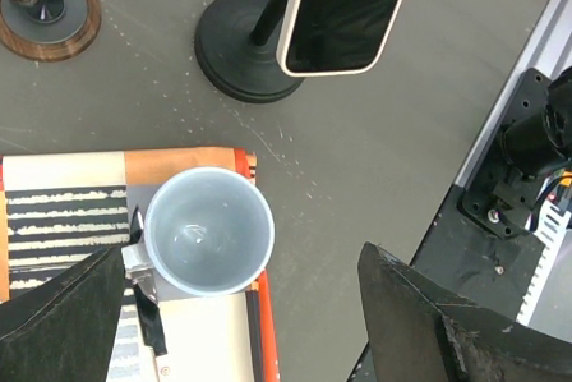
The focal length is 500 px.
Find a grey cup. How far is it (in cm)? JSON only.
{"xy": [207, 231], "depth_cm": 39.5}
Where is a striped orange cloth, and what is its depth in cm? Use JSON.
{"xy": [64, 213], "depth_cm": 39.6}
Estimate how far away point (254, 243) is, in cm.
34.6
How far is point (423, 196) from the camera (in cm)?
48.4
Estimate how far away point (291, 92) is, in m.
0.472
